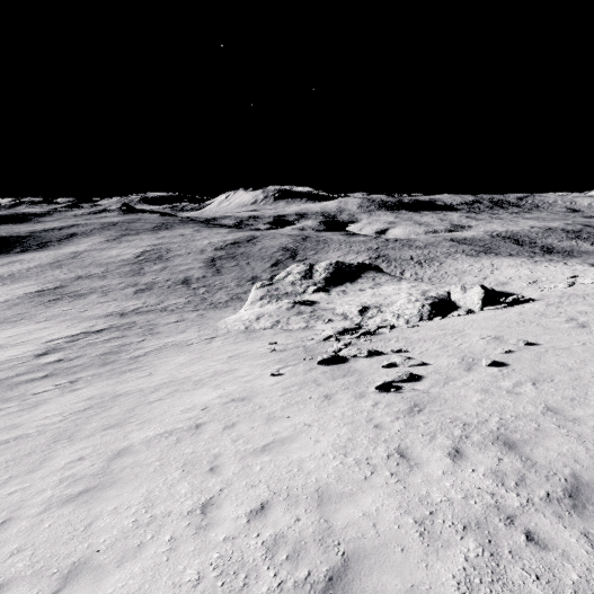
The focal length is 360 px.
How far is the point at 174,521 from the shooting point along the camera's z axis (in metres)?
6.48

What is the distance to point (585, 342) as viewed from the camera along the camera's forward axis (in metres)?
14.4

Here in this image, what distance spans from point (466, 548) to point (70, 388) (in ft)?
57.8

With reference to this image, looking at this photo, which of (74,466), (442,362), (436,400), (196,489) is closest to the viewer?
(196,489)

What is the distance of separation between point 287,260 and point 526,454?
6959 centimetres

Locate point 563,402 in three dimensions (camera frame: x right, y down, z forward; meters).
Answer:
(6.62, 2.64, 9.45)

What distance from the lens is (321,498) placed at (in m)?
6.62

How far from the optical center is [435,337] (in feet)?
62.0

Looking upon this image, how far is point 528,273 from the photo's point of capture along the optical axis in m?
50.1

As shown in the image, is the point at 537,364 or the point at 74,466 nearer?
the point at 74,466

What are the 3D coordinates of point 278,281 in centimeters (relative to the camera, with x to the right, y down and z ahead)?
(-251, -211, 4786)

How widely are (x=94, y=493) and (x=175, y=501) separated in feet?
6.92

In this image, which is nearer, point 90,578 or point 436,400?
point 90,578

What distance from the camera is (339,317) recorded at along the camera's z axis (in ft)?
101

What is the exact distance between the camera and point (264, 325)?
31.2 meters

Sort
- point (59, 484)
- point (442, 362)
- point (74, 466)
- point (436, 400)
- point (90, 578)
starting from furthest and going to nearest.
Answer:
point (442, 362)
point (436, 400)
point (74, 466)
point (59, 484)
point (90, 578)

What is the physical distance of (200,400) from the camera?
43.2ft

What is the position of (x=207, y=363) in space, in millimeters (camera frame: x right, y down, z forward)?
(-4875, 3602, 19457)

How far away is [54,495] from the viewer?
7.83 m

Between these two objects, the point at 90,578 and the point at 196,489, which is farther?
the point at 196,489

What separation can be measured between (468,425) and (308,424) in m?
3.93

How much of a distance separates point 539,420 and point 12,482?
41.3 ft

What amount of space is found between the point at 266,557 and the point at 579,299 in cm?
2517
